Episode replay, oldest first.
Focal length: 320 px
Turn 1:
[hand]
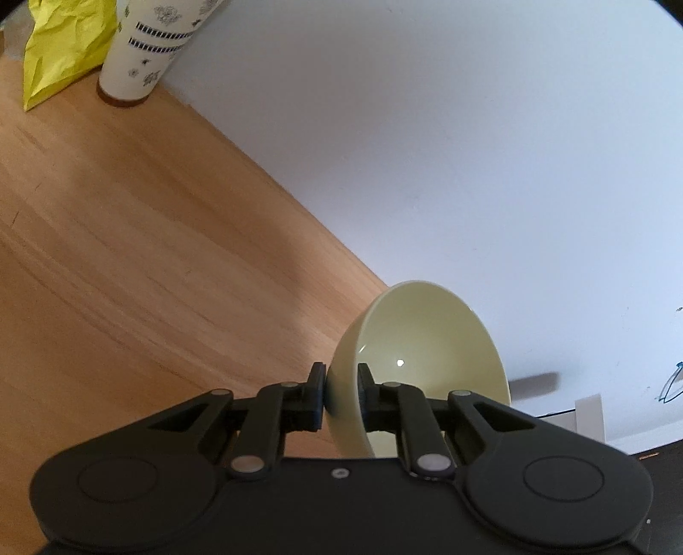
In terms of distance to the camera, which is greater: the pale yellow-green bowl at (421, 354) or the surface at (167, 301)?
The surface at (167, 301).
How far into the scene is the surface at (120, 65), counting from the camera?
16.9 centimeters.
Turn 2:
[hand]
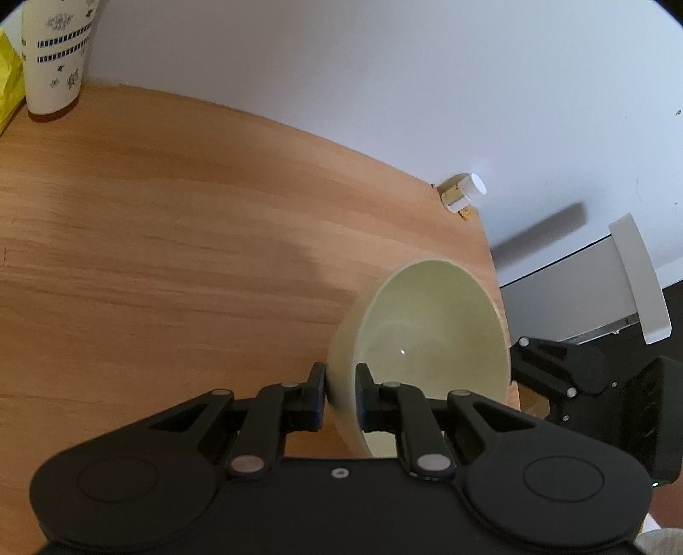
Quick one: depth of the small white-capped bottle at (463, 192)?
46.6 centimeters.
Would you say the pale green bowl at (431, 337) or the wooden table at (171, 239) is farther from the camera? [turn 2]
The wooden table.
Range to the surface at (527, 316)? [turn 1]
47.2 centimeters.
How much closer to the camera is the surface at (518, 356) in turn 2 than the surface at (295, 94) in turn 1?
4.6 centimeters.
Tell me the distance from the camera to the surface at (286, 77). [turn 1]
24.9 centimeters.
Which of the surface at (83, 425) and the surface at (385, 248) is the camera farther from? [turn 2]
The surface at (385, 248).
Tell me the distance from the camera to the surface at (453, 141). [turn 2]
39.8 centimeters.
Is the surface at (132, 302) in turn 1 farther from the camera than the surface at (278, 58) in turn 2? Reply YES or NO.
NO.
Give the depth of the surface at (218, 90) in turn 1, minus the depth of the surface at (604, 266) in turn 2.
-20.0 centimeters.
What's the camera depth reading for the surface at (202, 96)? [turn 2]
28.1 centimeters.
